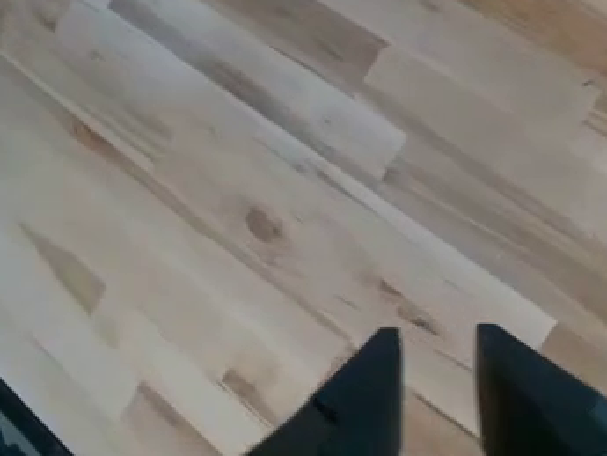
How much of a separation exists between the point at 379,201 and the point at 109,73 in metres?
0.26

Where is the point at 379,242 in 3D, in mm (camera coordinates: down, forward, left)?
(9, 377, -51)

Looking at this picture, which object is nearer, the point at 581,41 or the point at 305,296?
the point at 581,41

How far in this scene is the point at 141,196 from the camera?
18.44 inches

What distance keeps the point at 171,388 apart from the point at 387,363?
39.0 centimetres

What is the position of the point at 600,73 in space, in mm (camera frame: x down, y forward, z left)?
(-92, 319, -176)

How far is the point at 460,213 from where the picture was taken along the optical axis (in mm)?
353

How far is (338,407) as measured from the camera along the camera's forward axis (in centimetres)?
7.1

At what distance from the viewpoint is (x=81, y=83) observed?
503mm

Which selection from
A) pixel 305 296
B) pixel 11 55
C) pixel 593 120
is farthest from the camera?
pixel 11 55

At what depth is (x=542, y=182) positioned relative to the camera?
33.1 cm

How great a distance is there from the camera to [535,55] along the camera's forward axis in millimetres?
337

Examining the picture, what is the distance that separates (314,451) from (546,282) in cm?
30.3

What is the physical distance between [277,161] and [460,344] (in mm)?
180

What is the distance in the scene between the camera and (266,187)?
0.42 m

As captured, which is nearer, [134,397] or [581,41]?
[581,41]

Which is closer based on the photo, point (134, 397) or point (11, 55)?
point (134, 397)

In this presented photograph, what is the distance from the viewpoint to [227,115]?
43.6 cm

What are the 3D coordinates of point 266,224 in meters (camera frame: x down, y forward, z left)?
(-0.002, 0.416, 0.024)

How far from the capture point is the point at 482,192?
1.140 feet

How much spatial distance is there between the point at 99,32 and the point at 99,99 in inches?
2.16

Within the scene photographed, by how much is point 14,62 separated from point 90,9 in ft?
0.30

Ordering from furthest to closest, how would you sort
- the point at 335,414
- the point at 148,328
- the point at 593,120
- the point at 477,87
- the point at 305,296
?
the point at 148,328 → the point at 305,296 → the point at 477,87 → the point at 593,120 → the point at 335,414
